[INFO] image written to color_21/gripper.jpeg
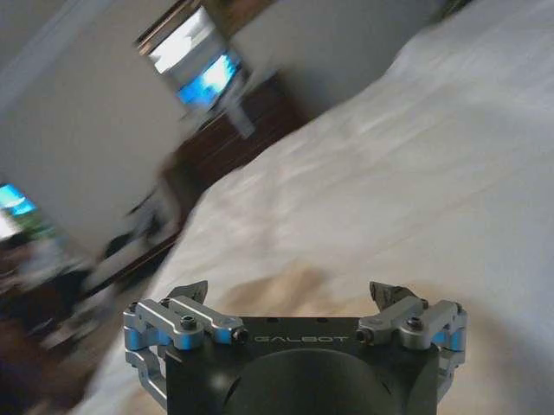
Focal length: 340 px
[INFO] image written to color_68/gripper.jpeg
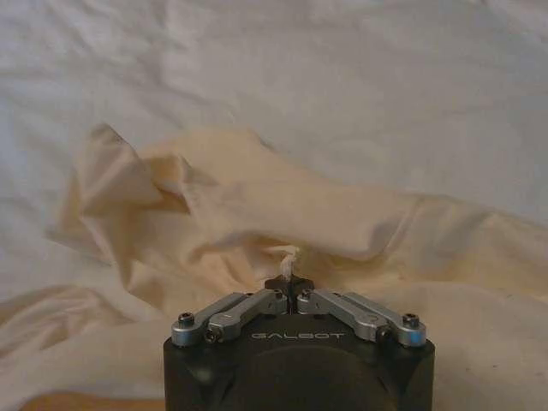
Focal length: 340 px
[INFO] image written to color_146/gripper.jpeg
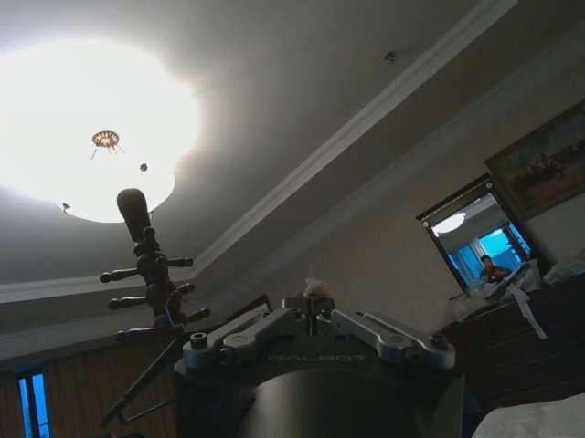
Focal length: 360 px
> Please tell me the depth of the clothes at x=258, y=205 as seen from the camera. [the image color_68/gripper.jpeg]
About 0.26 m.
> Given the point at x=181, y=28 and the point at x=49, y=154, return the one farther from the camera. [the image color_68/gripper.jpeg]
The point at x=181, y=28.
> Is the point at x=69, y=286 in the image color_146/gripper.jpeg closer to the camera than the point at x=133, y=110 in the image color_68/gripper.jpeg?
No.
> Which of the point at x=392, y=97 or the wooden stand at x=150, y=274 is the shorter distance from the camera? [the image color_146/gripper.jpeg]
The wooden stand at x=150, y=274.
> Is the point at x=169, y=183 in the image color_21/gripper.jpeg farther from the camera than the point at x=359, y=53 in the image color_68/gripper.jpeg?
Yes.
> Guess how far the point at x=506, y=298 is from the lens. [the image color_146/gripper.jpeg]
About 2.69 m.
